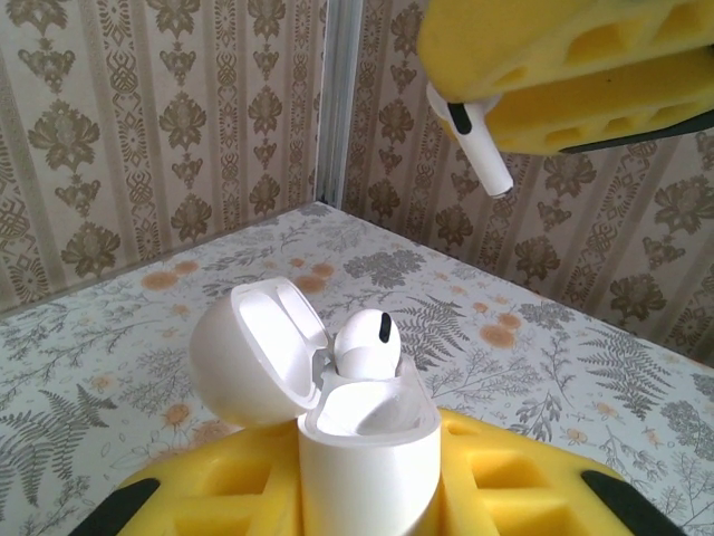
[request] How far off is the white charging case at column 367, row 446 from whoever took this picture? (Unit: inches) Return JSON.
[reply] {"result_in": 2.2}
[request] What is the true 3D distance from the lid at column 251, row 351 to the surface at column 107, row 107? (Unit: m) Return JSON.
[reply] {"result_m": 0.536}
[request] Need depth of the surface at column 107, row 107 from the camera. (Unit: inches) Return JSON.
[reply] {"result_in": 18.9}
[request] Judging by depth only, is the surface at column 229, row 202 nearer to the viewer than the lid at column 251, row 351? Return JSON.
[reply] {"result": false}
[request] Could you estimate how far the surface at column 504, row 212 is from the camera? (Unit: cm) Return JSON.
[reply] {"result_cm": 65.8}
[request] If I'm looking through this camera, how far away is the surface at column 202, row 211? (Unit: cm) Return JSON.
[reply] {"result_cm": 64.1}
